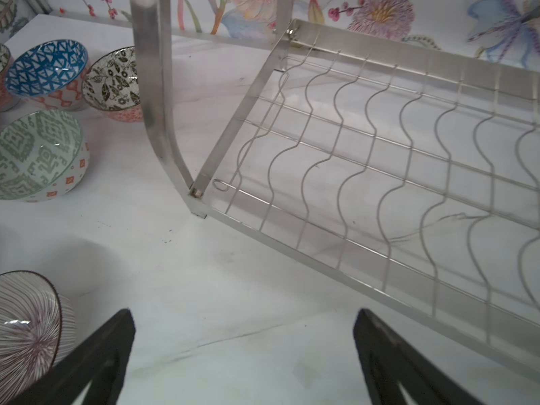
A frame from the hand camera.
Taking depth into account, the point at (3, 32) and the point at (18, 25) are 3.8 cm apart.
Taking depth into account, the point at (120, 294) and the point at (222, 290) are 11.0 cm apart.
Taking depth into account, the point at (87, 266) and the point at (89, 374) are 23.1 cm apart.
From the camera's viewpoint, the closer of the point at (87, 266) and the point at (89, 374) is the point at (89, 374).
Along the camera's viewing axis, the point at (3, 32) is 40.9 cm out.
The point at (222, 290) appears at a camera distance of 23.7 cm.
